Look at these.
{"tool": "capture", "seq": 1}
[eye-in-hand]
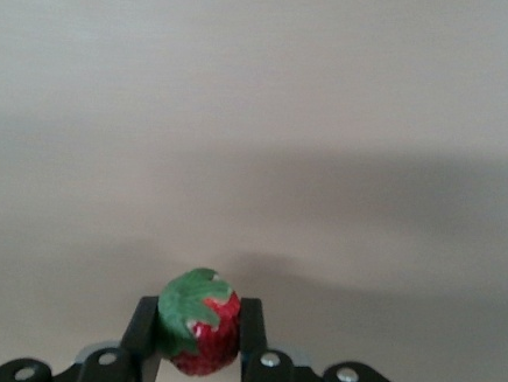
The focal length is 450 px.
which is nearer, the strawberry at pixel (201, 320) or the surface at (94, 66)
The strawberry at pixel (201, 320).
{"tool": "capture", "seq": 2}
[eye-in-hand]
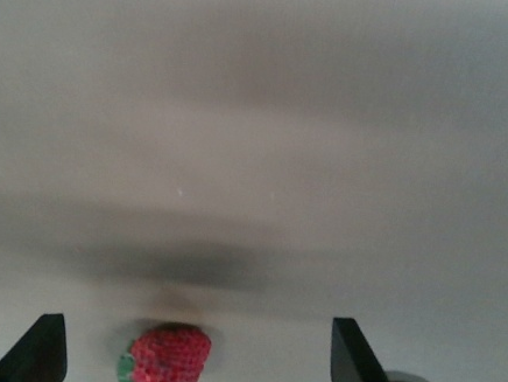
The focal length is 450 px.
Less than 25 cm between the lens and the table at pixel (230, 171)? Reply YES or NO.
YES
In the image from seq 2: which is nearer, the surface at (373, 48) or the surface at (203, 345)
The surface at (373, 48) is closer to the camera.
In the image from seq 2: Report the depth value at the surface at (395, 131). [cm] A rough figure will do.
It's about 16 cm away.
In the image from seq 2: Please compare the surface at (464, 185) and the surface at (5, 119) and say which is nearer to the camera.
The closer one is the surface at (5, 119).
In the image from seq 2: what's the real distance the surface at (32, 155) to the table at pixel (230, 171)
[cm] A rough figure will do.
7 cm
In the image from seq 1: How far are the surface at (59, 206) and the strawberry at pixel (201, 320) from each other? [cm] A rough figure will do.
I get 10 cm.
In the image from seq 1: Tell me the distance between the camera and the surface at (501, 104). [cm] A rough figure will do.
It's 18 cm away.
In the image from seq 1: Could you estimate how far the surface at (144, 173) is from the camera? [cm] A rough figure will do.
Somewhere near 19 cm.
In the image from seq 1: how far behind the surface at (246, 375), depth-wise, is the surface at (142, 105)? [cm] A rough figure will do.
Roughly 7 cm.
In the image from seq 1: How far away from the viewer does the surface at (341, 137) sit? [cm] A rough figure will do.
It's 19 cm away.
